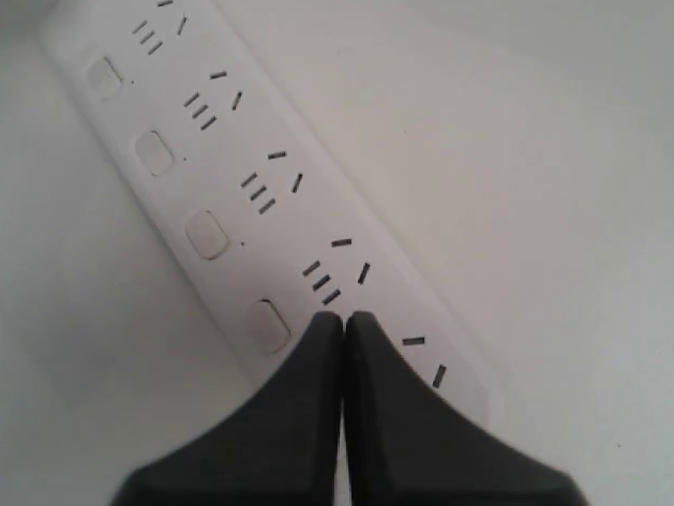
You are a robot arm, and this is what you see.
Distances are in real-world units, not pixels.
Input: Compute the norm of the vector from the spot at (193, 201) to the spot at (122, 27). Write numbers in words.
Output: Nine centimetres
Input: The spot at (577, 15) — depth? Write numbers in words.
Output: Twenty centimetres
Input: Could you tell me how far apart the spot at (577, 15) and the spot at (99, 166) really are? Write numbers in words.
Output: Twenty-one centimetres
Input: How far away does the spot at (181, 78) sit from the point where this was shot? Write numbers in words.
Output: Twenty-two centimetres
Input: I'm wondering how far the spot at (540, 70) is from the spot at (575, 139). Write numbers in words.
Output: Three centimetres
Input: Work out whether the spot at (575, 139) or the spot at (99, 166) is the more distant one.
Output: The spot at (99, 166)
